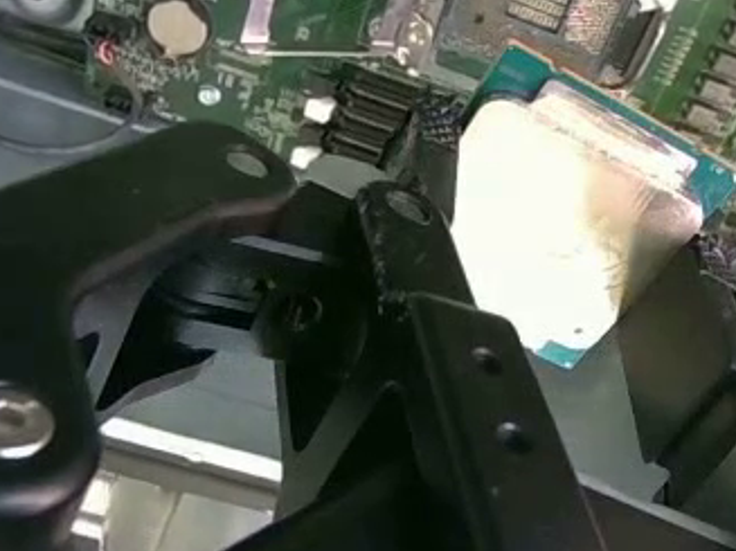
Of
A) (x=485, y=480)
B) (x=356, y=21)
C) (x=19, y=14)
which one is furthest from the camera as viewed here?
(x=19, y=14)

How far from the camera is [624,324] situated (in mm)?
152

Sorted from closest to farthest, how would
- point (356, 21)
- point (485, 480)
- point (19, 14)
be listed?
point (485, 480) → point (356, 21) → point (19, 14)

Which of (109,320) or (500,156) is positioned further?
(500,156)

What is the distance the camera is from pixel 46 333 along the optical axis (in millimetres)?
73

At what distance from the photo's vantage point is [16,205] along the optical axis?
0.085 meters

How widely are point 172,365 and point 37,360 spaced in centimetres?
3.3

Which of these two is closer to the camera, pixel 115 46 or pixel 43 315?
pixel 43 315

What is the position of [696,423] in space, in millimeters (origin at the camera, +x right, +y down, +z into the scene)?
(46, 21, 121)

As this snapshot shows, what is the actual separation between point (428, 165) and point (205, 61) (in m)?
0.218

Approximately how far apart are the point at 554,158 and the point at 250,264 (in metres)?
0.055

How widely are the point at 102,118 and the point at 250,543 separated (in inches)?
11.50

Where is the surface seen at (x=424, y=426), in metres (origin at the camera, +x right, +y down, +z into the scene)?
(0.005, 0.013, 0.080)

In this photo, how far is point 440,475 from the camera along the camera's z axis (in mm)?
75

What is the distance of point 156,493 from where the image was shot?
44.9 centimetres

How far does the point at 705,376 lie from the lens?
12.3 cm

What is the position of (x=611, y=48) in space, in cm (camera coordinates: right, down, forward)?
(8.3, -7.8, 29.8)

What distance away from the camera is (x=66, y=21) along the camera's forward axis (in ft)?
1.132

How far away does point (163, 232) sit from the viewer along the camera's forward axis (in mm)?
90

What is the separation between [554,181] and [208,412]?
0.426ft

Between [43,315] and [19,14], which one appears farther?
[19,14]

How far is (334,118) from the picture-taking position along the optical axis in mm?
321

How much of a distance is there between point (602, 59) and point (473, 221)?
18.1cm
